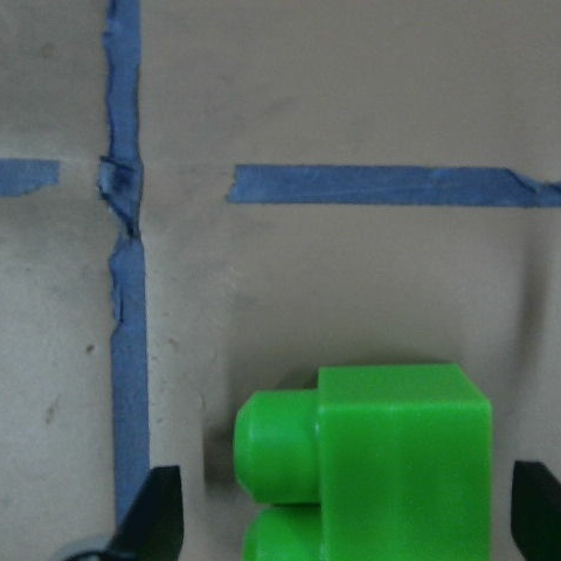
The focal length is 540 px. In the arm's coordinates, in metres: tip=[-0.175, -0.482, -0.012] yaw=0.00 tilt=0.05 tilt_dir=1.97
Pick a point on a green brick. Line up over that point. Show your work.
Green brick: pixel (378, 462)
Going straight down, the gripper lands at: (343, 476)
Offset right in the picture ≈ 0.006 m
Offset up in the picture ≈ 0.020 m
Picture right, in the arm's axes = (cos(yaw), sin(yaw)) = (cos(0.00), sin(0.00)) = (1.000, 0.000)
Picture up, in the arm's axes = (-sin(yaw), cos(yaw)) = (0.000, 1.000)
Move = offset right · picture right + offset up · picture up = 0.006 · (1.000, 0.000) + 0.020 · (0.000, 1.000) = (0.006, 0.020) m
Goal = tip + move = (-0.175, -0.482) + (0.006, 0.020) = (-0.169, -0.462) m
Length of the move = √(0.006² + 0.020²) = 0.021 m
Lined up already (within 0.02 m)? 0.021 ≥ 0.02, so no
